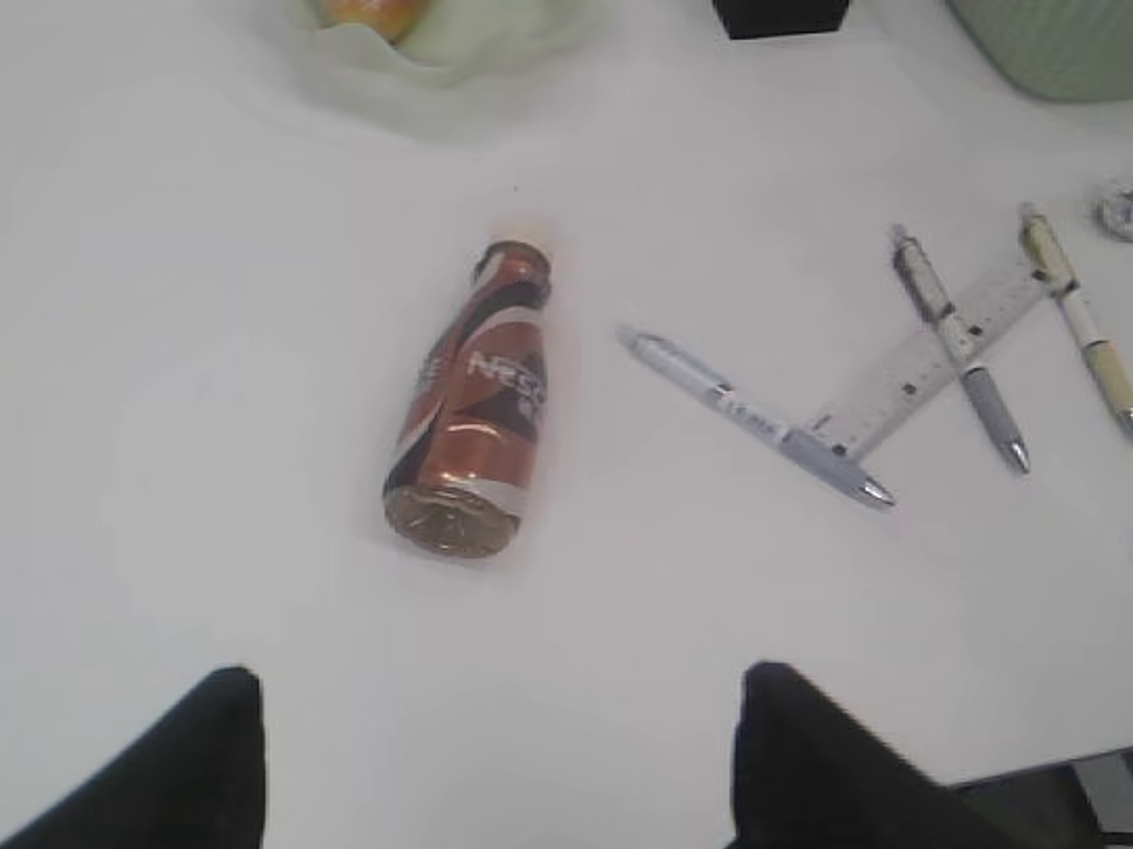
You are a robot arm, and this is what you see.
1. How far should the jaws open to grab the coffee bottle? Roughly is fine.
0.05 m.
